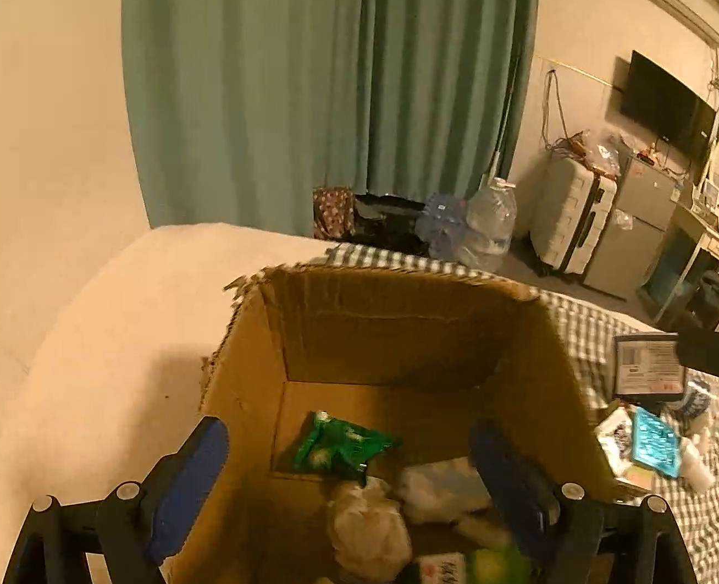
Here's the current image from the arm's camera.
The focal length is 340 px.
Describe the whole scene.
An open cardboard box holding a shiny green packet, a crumpled pale item and a few other things sits below the gripper, on a bed-like surface with a black-and-white checked cloth. More small items, including a bright blue packet, lie on the cloth to the right. Behind are a green curtain, a large clear plastic bottle, a pale suitcase, a small grey fridge and a wall-mounted screen.
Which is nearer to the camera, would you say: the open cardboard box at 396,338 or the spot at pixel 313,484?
The spot at pixel 313,484.
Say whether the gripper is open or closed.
The gripper is open, with its two jaws wide apart.
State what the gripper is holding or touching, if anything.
The gripper doesn't appear to be holding anything.
